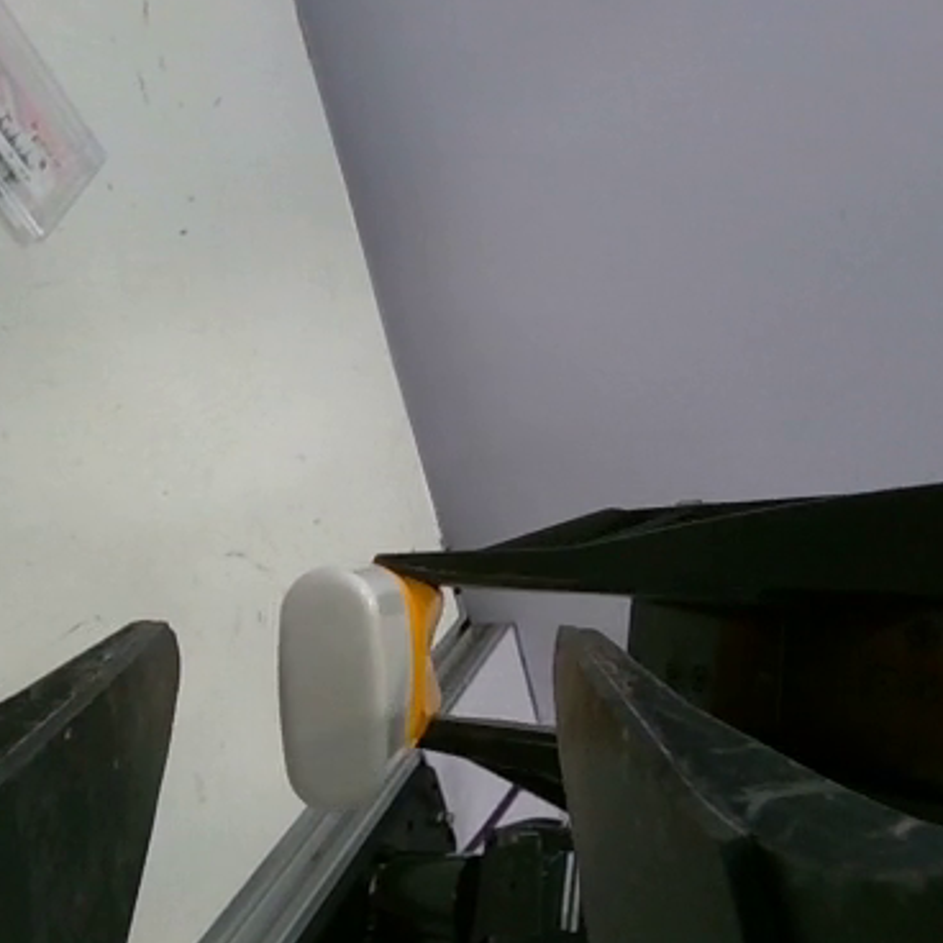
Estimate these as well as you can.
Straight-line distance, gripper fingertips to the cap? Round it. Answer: From the fingertips, the distance to the cap comes to 3 cm.
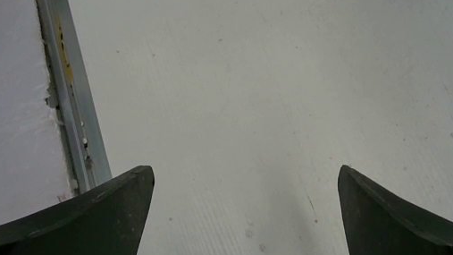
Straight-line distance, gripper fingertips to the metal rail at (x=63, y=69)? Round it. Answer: From the fingertips, the distance to the metal rail at (x=63, y=69) comes to 29 cm.
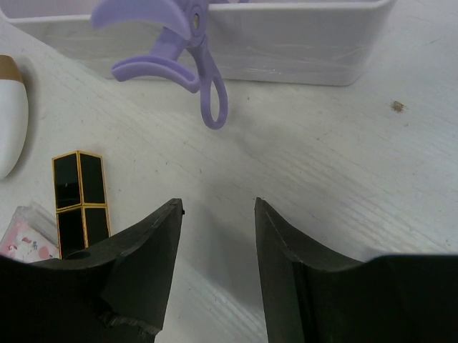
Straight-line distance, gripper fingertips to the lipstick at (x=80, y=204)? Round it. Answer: From the fingertips, the distance to the lipstick at (x=80, y=204) comes to 9 cm.
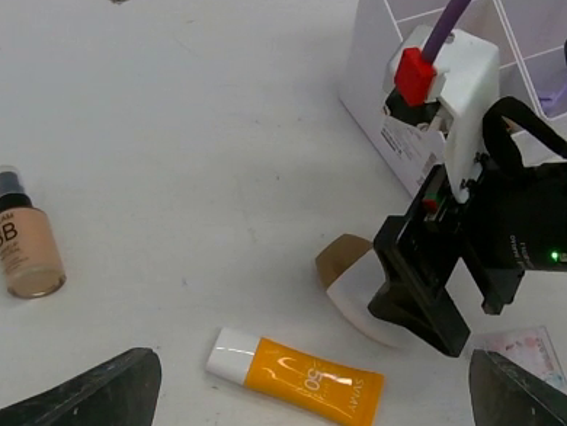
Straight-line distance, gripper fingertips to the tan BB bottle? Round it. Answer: From the fingertips, the distance to the tan BB bottle comes to 29 cm.
